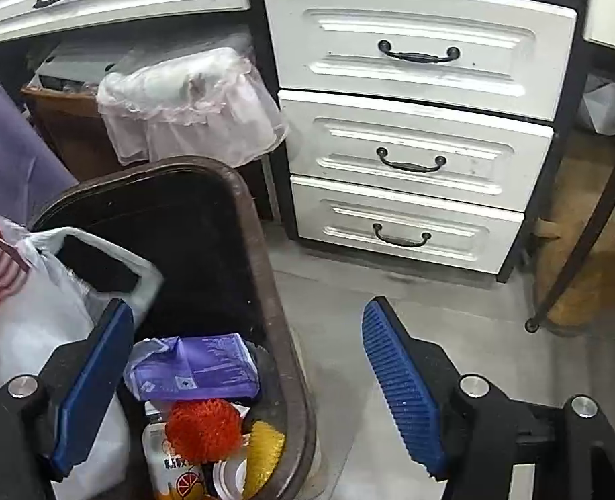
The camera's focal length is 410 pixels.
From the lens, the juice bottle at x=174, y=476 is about 39 cm away.
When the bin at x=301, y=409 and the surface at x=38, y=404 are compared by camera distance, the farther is the bin at x=301, y=409.
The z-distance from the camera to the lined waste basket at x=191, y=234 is 39 cm.
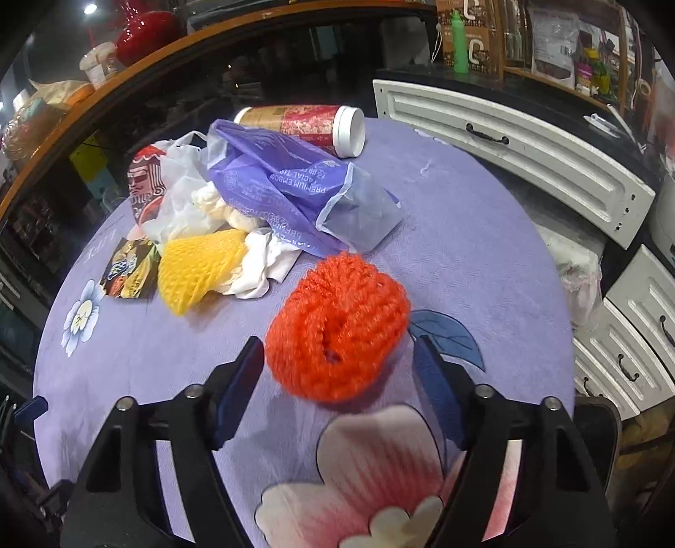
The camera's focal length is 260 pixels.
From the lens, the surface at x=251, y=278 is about 18 cm away.
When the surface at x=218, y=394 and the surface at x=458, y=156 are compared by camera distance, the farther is the surface at x=458, y=156.
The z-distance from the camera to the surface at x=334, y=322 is 12 cm.
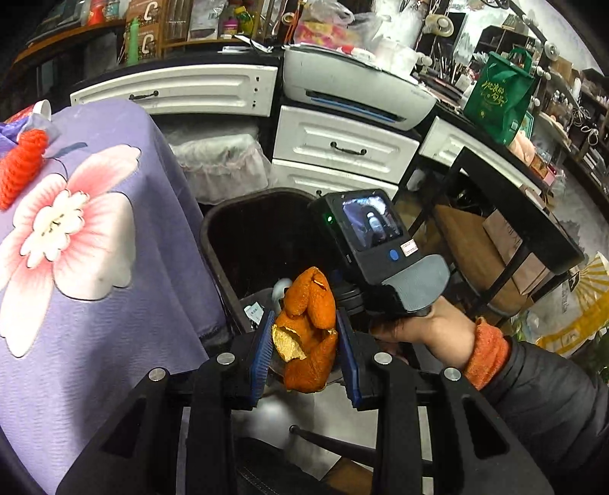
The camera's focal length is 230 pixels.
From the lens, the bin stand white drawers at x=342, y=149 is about 63 cm away.
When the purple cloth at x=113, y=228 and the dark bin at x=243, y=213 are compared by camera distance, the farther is the dark bin.
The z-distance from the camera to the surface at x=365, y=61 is 40 cm.
